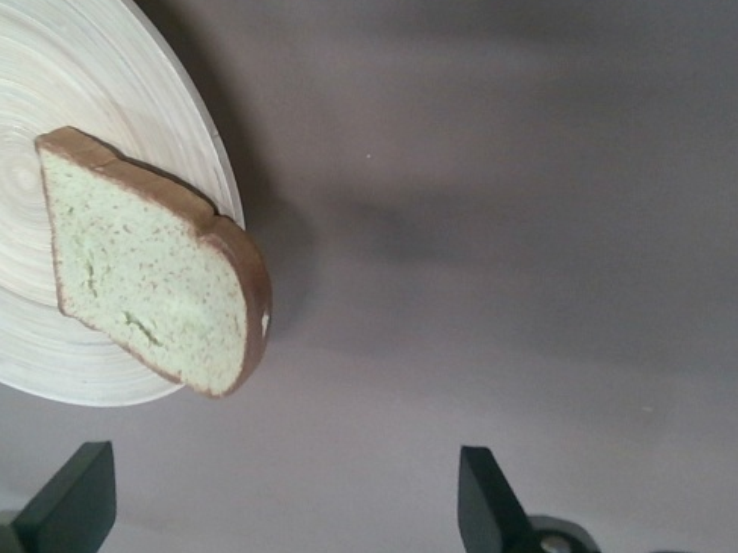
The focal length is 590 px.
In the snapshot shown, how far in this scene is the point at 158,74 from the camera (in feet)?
0.820

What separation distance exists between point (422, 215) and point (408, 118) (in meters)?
0.049

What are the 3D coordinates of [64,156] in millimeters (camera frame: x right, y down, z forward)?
(-153, -60, 282)

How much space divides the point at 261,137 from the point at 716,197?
0.206 metres

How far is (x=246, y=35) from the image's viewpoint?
26.0cm

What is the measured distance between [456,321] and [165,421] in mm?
240

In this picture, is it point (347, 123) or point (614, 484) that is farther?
point (614, 484)

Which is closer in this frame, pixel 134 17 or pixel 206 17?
pixel 134 17

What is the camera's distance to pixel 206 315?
0.922 ft

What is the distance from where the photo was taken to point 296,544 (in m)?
0.476

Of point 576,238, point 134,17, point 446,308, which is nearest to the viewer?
point 134,17

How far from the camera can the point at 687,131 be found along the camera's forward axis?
243 mm

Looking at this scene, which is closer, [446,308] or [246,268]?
[246,268]

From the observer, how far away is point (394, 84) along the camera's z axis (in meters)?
0.257

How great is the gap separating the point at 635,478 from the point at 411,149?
0.235 metres

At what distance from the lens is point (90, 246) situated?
0.995 feet

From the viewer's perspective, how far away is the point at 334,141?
0.279m

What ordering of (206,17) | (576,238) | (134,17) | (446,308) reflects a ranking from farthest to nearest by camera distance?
(446,308)
(576,238)
(206,17)
(134,17)

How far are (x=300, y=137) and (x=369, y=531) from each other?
0.303 meters

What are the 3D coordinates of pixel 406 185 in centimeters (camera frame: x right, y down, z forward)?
(1.8, -4.4, 28.4)

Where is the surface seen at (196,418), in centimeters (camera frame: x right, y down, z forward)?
(-12.4, 10.2, 41.8)

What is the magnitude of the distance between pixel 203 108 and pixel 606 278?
20.4 centimetres

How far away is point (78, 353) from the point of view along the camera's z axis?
379 millimetres
